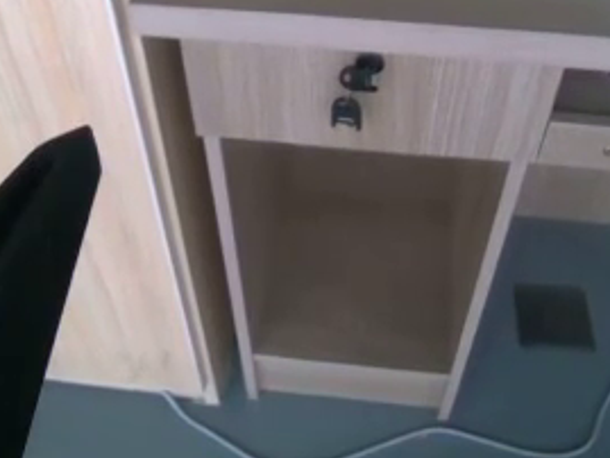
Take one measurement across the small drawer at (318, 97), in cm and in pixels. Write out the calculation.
Real size ≈ 29.2 cm
Opposite edges: (190, 89), (548, 114)
Size in the image = sqrt((548 - 190)^2 + (114 - 89)^2) = 359 px
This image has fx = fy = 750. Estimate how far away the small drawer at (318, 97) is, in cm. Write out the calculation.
Distance from the camera = focal length * real size / size in the image = 750 * 29.2 / 359 = 61.0 cm
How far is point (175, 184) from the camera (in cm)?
71.3
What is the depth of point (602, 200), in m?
1.25
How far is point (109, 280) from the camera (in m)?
0.82
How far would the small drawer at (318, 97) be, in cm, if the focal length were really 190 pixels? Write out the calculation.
Distance from the camera = focal length * real size / size in the image = 190 * 29.2 / 359 = 15.5 cm
